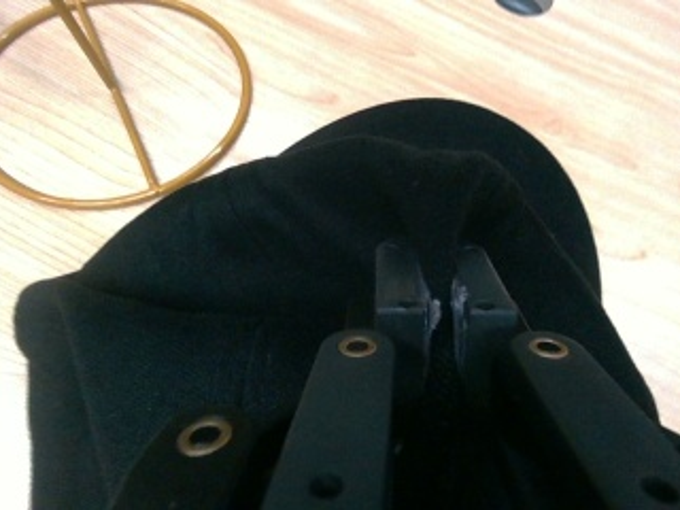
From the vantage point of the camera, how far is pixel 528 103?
297 millimetres

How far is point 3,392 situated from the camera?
0.748ft

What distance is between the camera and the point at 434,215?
12.8 centimetres

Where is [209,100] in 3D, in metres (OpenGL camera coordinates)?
(-0.080, 0.095, -0.292)

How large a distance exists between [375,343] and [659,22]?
1.308 feet

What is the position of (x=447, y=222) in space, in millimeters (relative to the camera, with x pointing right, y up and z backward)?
(29, 9, -124)

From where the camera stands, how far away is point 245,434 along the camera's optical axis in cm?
6.1

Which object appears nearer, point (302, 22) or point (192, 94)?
point (192, 94)

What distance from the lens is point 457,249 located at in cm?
11.5

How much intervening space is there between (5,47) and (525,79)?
0.33 meters

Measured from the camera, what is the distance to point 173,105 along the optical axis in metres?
0.29

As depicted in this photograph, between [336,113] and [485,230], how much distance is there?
169mm

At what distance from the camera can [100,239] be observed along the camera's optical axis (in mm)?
256

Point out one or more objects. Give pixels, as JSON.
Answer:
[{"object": "black hat", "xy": [281, 277]}]

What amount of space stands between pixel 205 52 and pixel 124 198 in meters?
0.11

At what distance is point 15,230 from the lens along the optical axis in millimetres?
257

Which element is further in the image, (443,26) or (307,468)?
(443,26)

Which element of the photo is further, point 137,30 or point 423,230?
point 137,30
